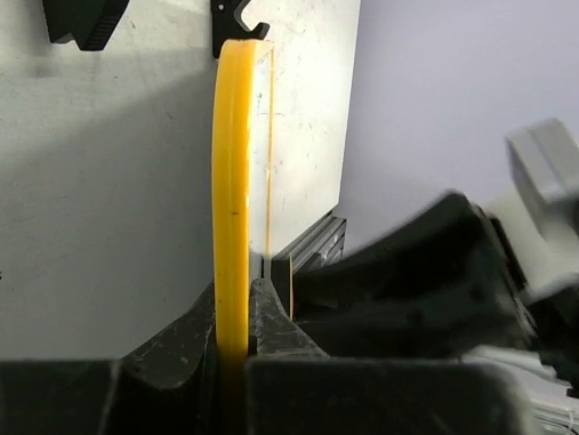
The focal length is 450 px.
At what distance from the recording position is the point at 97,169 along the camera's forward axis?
21.6 cm

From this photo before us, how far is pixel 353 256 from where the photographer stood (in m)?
0.270

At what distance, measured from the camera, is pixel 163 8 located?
24.9 cm

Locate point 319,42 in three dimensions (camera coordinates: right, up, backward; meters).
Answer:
(0.035, 0.208, -0.547)

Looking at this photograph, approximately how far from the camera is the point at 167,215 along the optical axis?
0.926ft

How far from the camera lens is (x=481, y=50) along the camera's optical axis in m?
0.745

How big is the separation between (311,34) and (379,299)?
13.80 inches

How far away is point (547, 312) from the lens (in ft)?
0.872

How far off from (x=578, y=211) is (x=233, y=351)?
179 mm

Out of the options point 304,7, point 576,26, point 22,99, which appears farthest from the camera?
point 576,26

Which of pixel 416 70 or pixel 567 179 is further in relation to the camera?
pixel 416 70

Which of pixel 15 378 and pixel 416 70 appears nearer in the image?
pixel 15 378

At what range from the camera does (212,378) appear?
83 millimetres

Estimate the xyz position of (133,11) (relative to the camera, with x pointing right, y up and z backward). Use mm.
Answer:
(-79, 104, -225)

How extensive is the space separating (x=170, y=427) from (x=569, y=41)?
0.842 meters

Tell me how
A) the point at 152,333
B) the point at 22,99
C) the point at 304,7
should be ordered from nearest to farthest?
the point at 22,99 → the point at 152,333 → the point at 304,7

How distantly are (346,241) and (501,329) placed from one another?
67.5cm

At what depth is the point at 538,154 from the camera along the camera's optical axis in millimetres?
210

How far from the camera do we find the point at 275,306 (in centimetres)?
11.3

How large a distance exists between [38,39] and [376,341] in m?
0.213

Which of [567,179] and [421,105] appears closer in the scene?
[567,179]

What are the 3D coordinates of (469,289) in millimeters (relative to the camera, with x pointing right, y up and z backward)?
(89, -36, -227)

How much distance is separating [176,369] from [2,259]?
0.451 ft
